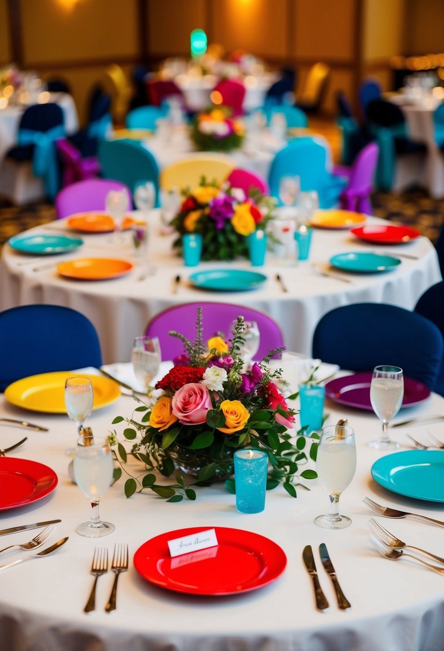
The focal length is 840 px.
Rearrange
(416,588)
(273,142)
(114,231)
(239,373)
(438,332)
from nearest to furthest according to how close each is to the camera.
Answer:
(416,588)
(239,373)
(438,332)
(114,231)
(273,142)

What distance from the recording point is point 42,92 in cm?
1054

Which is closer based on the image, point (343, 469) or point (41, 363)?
point (343, 469)

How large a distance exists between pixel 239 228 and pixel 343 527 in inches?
83.7

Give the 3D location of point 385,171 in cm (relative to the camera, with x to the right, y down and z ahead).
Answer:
(181, -171, 937)

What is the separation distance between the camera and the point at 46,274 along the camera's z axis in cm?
362

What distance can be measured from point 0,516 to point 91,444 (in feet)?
1.09

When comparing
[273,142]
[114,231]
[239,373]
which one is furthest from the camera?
[273,142]

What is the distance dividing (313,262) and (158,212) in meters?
1.33

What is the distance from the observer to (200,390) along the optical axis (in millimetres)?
1711

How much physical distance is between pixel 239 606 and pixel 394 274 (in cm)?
238

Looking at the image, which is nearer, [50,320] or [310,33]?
[50,320]

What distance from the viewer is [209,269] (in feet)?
11.9

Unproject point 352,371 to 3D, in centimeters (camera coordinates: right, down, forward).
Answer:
(44, 16, 283)

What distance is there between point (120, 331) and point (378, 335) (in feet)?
3.65

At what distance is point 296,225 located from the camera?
12.6 ft

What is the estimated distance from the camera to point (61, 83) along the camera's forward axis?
11.5 meters

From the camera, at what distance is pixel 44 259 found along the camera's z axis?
3836mm

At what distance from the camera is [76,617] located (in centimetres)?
138

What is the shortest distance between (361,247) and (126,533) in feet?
8.52

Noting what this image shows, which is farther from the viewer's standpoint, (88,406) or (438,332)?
(438,332)

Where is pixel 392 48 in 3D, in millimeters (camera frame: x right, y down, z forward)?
(2701, -4387, 13391)

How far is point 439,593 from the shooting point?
1447 mm
